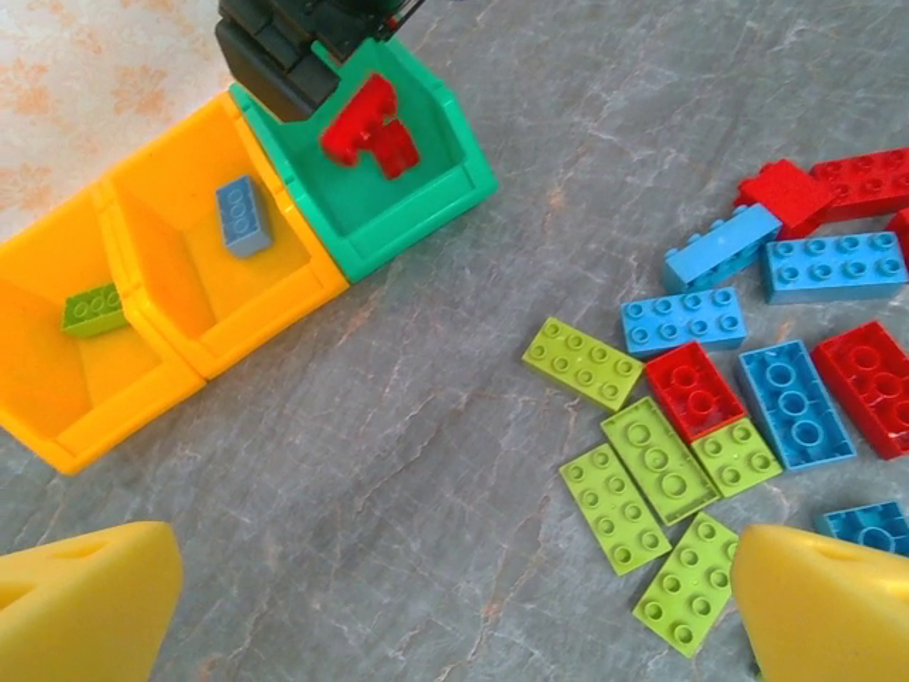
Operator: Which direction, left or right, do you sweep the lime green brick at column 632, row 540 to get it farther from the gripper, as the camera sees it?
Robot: right
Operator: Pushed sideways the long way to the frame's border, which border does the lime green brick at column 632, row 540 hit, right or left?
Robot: left
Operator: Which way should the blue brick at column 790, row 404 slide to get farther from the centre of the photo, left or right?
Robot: right
